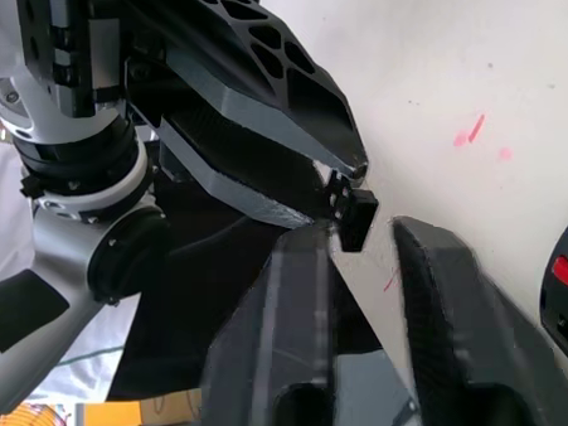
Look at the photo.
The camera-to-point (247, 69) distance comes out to 10.8 centimeters.
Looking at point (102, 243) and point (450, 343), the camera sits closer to point (450, 343).
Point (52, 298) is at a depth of 28.8 centimeters.
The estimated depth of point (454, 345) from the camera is 6.2 centimeters.
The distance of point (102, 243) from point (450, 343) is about 25.8 centimeters.
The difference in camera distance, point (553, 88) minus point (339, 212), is 9.1 centimeters.
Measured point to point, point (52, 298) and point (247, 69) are 23.2 centimeters apart.
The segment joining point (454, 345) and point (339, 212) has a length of 4.4 centimeters.
